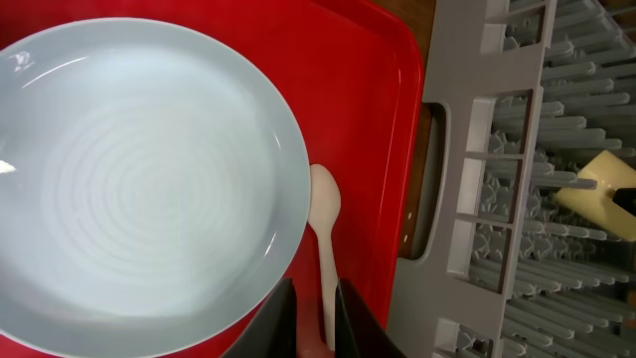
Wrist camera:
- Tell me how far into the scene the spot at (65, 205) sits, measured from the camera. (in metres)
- Close to 0.168 metres.
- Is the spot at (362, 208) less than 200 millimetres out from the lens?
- No.
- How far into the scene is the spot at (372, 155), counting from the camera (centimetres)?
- It's about 28.1 centimetres away.
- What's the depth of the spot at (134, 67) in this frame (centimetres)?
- It's about 17.6 centimetres away.
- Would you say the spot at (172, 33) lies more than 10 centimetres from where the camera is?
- Yes.
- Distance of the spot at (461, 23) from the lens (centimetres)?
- I'd say 28.4 centimetres.
